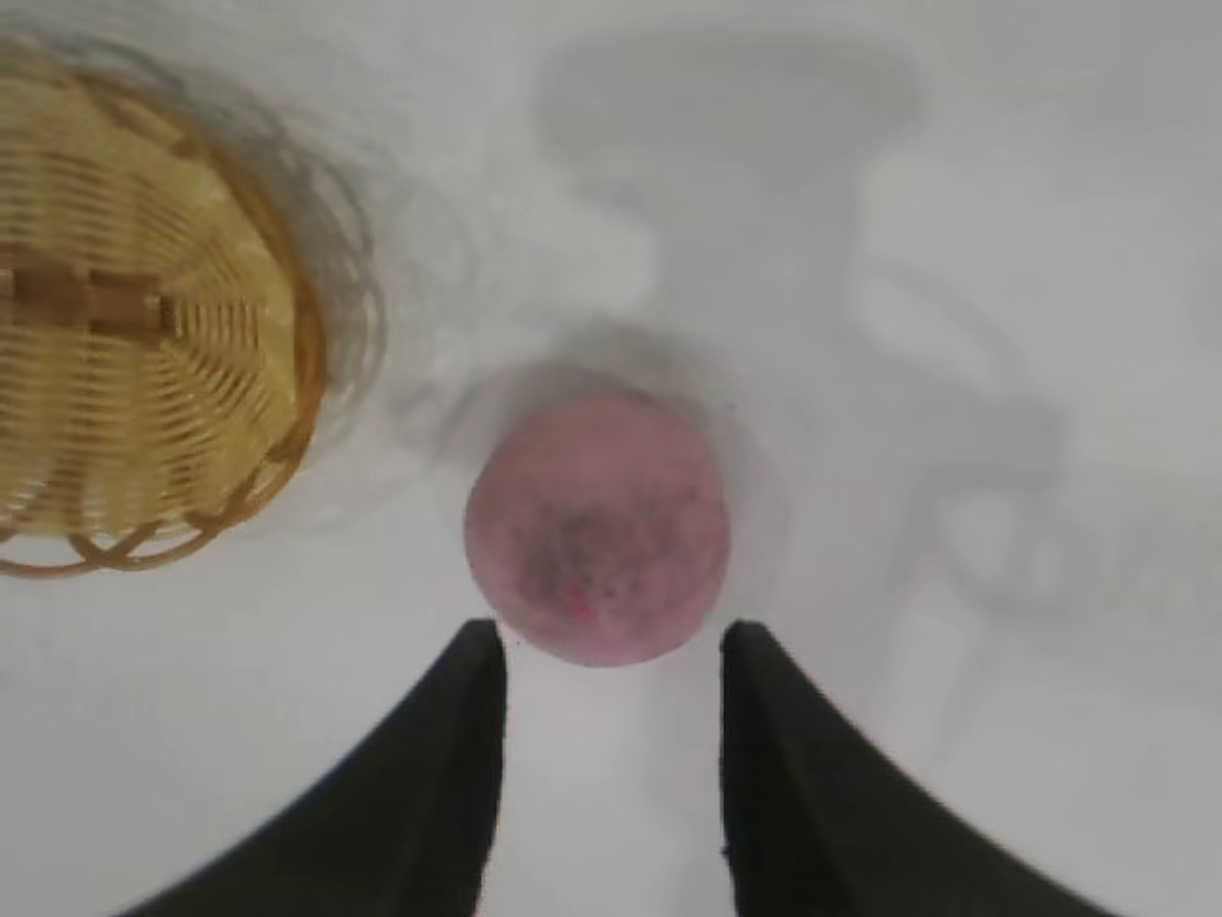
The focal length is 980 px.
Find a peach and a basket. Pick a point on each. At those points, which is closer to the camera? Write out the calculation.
Peach: pixel (596, 524), depth ≈ 20.7 cm
Basket: pixel (134, 323), depth ≈ 23.8 cm
Comparison: 20.7 < 23.8
Closer: peach
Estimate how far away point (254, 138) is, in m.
0.233
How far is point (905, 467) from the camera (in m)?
0.235
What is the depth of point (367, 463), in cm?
25.1
